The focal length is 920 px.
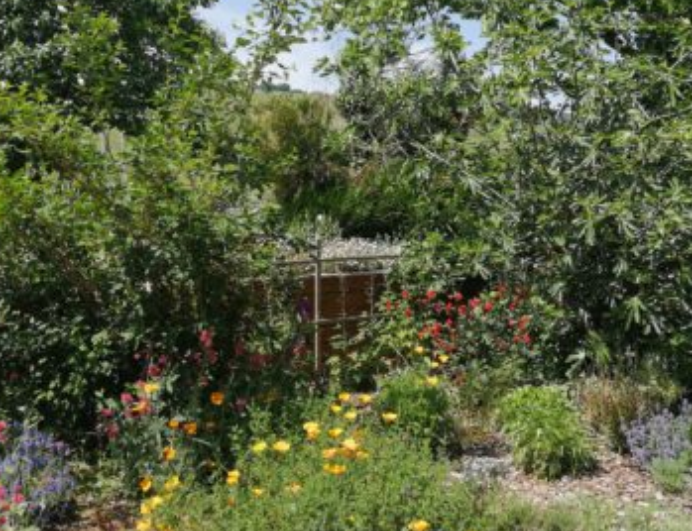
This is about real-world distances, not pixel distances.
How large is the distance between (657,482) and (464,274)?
7.24 ft

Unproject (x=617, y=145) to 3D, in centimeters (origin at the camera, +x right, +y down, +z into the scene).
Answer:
(164, -72, 546)

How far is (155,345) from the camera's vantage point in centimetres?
474

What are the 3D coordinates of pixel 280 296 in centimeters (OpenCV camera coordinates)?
(-36, 17, 506)

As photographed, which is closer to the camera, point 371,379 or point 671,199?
point 671,199

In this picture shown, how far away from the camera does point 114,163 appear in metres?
4.79

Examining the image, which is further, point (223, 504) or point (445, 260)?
point (445, 260)

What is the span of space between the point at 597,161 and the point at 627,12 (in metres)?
2.32

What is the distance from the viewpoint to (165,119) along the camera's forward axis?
5.15 meters

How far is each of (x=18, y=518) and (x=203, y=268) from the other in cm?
146

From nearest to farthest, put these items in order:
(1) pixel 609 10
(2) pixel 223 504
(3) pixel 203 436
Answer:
(2) pixel 223 504, (3) pixel 203 436, (1) pixel 609 10

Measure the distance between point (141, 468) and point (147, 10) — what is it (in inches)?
208

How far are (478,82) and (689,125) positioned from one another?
143cm

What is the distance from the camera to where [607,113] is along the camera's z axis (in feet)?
19.0

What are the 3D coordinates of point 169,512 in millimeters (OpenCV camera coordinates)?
(-688, 965, 3642)

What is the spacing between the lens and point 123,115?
7441mm

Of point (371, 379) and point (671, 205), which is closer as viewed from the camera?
point (671, 205)

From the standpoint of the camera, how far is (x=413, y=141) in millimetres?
6440

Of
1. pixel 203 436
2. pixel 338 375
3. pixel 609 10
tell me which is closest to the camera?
pixel 203 436

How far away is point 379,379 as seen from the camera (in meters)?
5.53

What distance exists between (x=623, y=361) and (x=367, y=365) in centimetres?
178

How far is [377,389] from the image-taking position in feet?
19.2

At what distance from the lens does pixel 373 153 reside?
23.0ft
